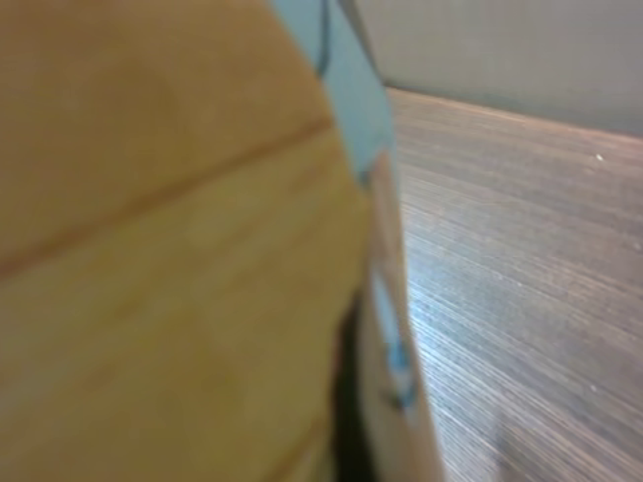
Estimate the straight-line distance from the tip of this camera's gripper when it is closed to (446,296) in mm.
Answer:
261

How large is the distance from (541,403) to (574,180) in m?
0.191

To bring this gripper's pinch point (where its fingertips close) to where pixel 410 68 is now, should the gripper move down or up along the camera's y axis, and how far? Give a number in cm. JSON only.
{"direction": "up", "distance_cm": 24.3}

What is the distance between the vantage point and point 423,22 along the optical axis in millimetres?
463

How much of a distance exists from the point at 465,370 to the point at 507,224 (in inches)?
5.12

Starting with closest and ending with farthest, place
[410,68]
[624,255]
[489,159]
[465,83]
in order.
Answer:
[624,255] < [489,159] < [465,83] < [410,68]

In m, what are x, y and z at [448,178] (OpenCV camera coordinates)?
(0.120, -0.059, 0.416)

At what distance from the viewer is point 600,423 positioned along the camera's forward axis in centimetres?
24.7

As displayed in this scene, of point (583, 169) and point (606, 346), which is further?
point (583, 169)

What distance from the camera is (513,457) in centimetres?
25.3

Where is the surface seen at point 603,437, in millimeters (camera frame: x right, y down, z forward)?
(155, 108, 243)

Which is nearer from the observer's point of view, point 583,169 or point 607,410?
point 607,410

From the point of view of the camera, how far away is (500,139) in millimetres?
422

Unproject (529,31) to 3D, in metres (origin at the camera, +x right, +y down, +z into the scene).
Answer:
(0.181, -0.183, 0.382)

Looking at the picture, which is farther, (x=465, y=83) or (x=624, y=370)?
(x=465, y=83)

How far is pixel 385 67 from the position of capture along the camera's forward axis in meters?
0.564

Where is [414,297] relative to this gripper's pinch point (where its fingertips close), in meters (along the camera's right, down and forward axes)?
(0.077, 0.010, 0.252)

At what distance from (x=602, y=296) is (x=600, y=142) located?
0.154m

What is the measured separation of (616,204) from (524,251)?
0.076 metres

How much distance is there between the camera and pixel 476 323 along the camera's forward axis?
1.029 feet

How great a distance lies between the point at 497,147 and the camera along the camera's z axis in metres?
0.417

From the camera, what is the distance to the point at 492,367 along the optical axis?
0.951 feet

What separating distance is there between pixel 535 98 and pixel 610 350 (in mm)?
261

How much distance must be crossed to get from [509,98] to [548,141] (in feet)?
0.256

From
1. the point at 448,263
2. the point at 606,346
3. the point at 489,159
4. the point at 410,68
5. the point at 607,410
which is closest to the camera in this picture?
the point at 607,410

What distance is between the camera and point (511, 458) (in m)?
0.253
